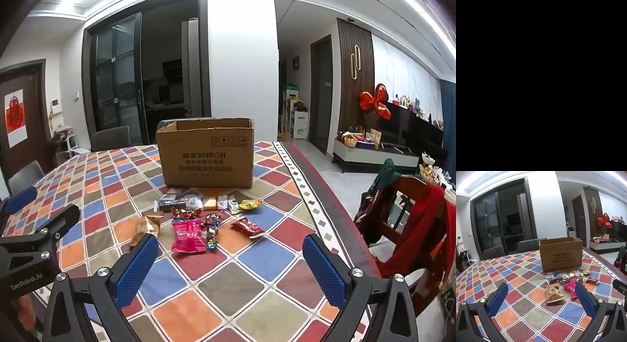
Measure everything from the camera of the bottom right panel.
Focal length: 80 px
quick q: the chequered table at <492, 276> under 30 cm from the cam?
no
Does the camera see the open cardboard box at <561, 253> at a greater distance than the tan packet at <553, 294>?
yes
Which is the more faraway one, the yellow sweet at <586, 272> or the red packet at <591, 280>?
yellow sweet
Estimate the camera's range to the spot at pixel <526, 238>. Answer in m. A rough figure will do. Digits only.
1.80
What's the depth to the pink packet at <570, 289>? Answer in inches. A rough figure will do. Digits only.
10
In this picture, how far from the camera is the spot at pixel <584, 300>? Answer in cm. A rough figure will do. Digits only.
7
